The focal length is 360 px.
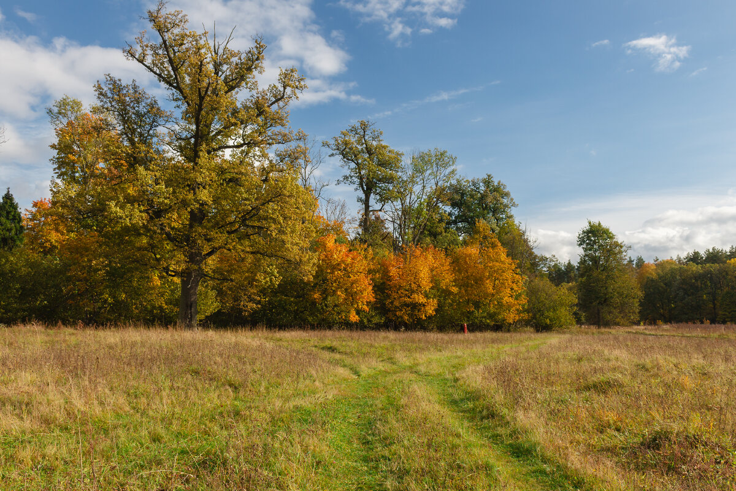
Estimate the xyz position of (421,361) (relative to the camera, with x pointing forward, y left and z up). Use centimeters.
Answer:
(1416, -209, -457)

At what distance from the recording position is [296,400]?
8.09 metres

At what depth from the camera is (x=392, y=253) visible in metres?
33.2

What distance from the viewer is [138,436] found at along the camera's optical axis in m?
5.71

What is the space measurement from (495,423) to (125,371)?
338 inches

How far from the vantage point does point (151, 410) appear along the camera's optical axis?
6.71 metres

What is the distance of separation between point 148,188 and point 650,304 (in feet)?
273

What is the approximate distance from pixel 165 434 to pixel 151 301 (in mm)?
20385

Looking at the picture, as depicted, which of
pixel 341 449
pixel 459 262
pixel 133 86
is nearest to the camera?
pixel 341 449

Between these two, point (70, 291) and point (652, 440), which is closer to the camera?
point (652, 440)

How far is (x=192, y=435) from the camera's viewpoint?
237 inches

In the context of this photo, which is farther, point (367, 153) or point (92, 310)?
point (367, 153)

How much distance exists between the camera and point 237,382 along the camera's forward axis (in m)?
9.02

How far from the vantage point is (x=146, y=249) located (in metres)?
17.5

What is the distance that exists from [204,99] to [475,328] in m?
30.2

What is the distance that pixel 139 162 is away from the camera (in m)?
17.4

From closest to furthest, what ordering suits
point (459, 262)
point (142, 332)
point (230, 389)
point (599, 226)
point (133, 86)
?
point (230, 389) < point (142, 332) < point (133, 86) < point (459, 262) < point (599, 226)

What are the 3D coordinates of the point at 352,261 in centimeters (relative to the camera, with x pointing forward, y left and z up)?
(2697, 113, -117)

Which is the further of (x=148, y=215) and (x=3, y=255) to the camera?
(x=3, y=255)

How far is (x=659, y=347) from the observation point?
1683cm

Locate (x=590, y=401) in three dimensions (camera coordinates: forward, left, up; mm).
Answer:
(8484, -5244, -3682)

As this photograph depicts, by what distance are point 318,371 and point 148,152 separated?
13.8 meters

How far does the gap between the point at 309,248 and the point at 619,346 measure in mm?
21045
